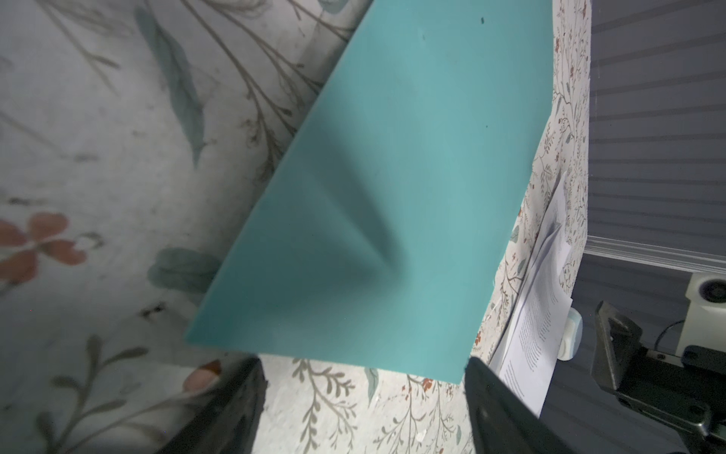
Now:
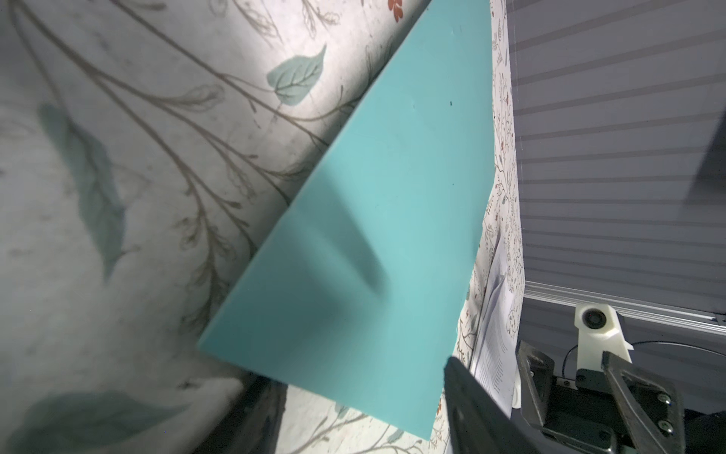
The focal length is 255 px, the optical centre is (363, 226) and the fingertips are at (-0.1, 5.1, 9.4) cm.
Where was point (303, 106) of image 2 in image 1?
[344, 14]
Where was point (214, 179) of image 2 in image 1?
[268, 86]
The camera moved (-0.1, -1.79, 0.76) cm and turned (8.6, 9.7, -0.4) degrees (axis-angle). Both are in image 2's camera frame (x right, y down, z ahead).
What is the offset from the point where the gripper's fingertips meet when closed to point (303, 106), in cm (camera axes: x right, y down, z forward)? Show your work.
In image 1: (344, 14)
Lens distortion: small, but non-square pixels can throw off triangulation
Estimated depth: about 9.8 cm
Right of the camera: about -2.3 cm
Down from the camera: about -4.4 cm
From the fingertips = (right, down, depth) - fingertips = (-2.3, -4.4, 9.8) - (-0.1, 5.1, 9.4) = (-2.2, -9.5, 0.4) cm
If I closed now, would that point be between the fingertips? no
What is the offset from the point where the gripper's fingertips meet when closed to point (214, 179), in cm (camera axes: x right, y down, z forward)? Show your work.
In image 1: (268, 86)
Lens distortion: small, but non-square pixels can throw off triangulation
Estimated depth: about 7.5 cm
Right of the camera = (x - centre x) * depth / focal length = (214 - 363) * 7.5 / 255 = -4.4 cm
Down from the camera = (y - centre y) * depth / focal length = (179 - 226) * 7.5 / 255 = -1.4 cm
From the fingertips = (right, down, depth) - fingertips = (-4.4, -1.4, 7.5) - (-0.1, 5.1, 9.4) = (-4.3, -6.5, -1.9) cm
If I closed now, would that point be between the fingertips? no
